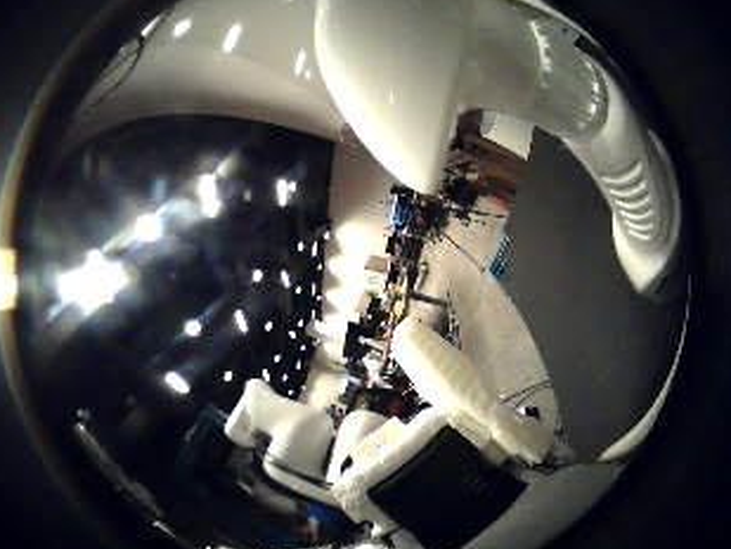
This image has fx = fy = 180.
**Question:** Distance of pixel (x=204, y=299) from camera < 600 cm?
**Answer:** yes

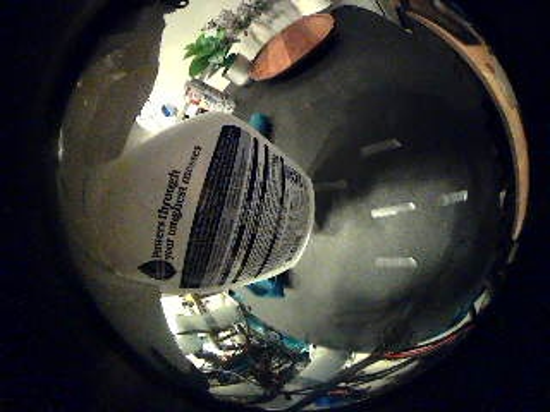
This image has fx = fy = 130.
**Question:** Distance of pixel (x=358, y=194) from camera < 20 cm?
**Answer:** yes

